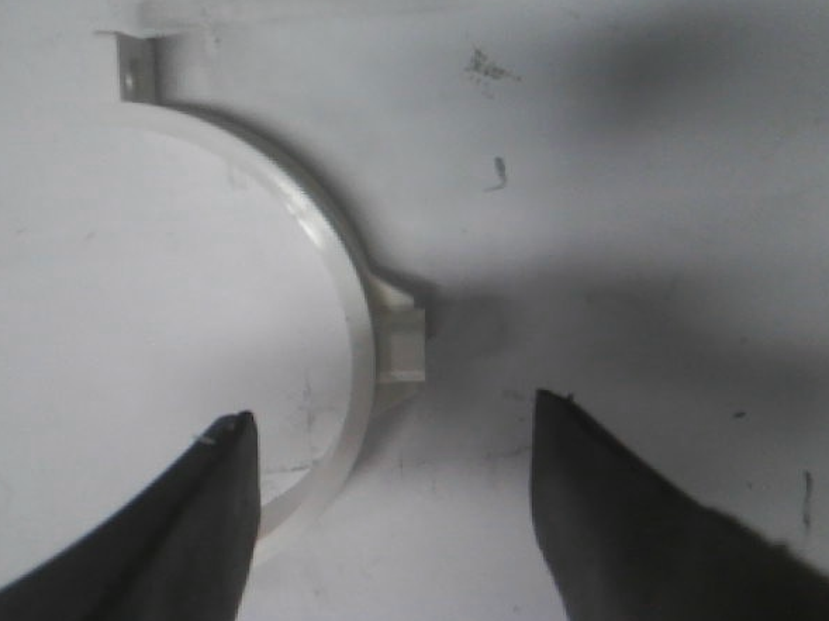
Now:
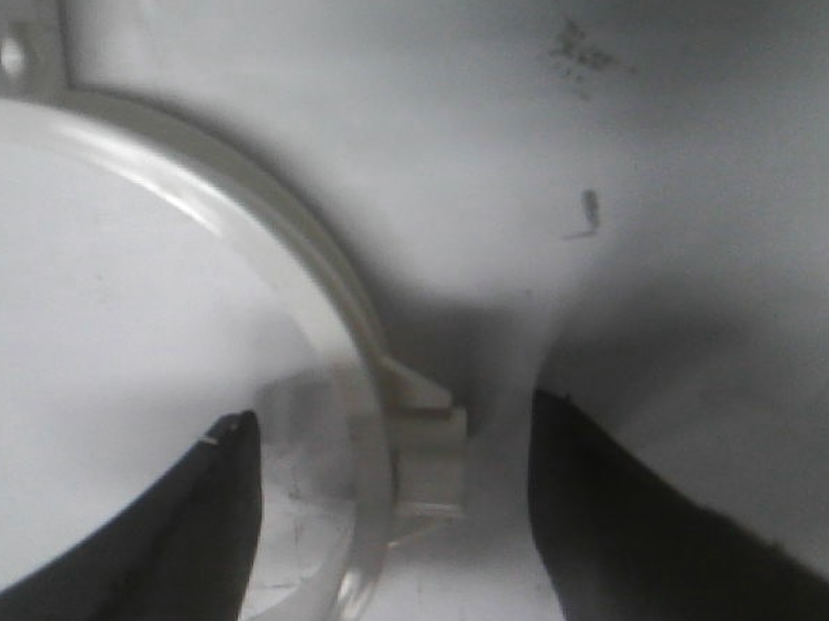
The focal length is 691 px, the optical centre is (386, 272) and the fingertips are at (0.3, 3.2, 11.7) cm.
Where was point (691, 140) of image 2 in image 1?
[561, 123]
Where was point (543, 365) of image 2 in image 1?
[479, 283]
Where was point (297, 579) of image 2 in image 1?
[310, 462]
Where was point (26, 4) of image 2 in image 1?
[138, 48]
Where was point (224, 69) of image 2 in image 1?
[259, 88]
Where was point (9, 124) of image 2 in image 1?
[129, 118]
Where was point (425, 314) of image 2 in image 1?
[397, 249]
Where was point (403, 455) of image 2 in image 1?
[383, 337]
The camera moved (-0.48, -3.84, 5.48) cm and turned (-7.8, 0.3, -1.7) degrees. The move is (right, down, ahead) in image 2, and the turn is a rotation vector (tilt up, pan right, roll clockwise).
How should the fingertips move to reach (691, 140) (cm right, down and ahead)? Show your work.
Match in image 1: (561, 123)
Lens distortion: small
Without the rotation = (561, 123) rotated by (7.8, -0.3, 1.7) degrees = (570, 27)
Disparity in x = 570 - 691 = -121 px
Pixels from centre = 570 - 386 = 184 px
Depth = (focal length × move right - pixels from centre × move ahead) / disparity = (691 × (-0.48) - 184 × 5.48) / (-121) = (-331.68 - 1008.32) / (-121) = -1340 / (-121) = 11.1 cm
Right of the camera = (x - centre x) × depth / focal length = (691 - 386) × 11.1 / 691 = 4.9 cm
Down from the camera = (y - centre y) × depth / focal length = (140 - 272) × 11.1 / 691 = -2.1 cm
Offset = (right, down, depth) - fingertips = (4.9, -2.1, 11.1) - (0.3, 3.2, 11.7) = (4.6, -5.3, -0.6) cm
Would closing now pinch that exact spot? no
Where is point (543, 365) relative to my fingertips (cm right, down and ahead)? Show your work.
Match in image 1: (479, 283)
Lens distortion: small
Without the rotation = (479, 283) rotated by (7.8, -0.3, 1.7) degrees = (477, 191)
Disparity in y = 191 - 365 = -174 px
Pixels from centre = 191 - 272 = -81 px
Depth = (focal length × move down - pixels from centre × move ahead) / disparity = (691 × (-3.84) - (-81) × 5.48) / (-174) = (-2653.44 - (-443.88)) / (-174) = -2209.56 / (-174) = 12.7 cm
Right of the camera = (x - centre x) × depth / focal length = (543 - 386) × 12.7 / 691 = 2.9 cm
Down from the camera = (y - centre y) × depth / focal length = (365 - 272) × 12.7 / 691 = 1.7 cm
Offset = (right, down, depth) - fingertips = (2.9, 1.7, 12.7) - (0.3, 3.2, 11.7) = (2.6, -1.5, 1.0) cm
Would closing now pinch that exact spot? no
